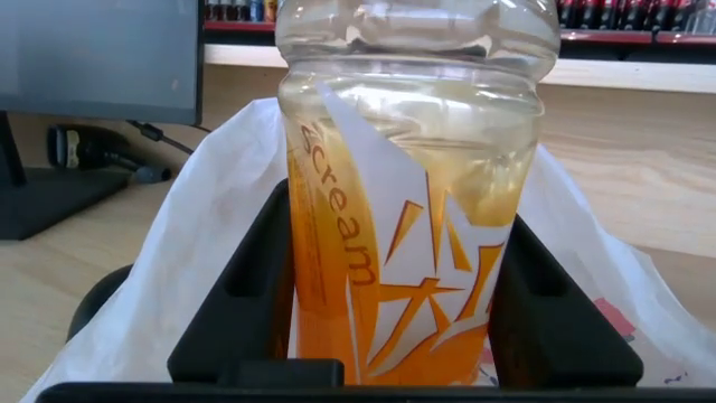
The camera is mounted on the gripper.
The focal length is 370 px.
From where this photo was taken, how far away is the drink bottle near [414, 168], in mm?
About 73 mm.
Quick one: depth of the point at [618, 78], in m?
About 0.279 m.
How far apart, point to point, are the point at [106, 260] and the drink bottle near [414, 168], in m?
About 0.329 m.
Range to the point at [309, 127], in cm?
About 7.9 cm.
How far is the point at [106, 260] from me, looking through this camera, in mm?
About 308 mm.
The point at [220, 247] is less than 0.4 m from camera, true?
Yes.
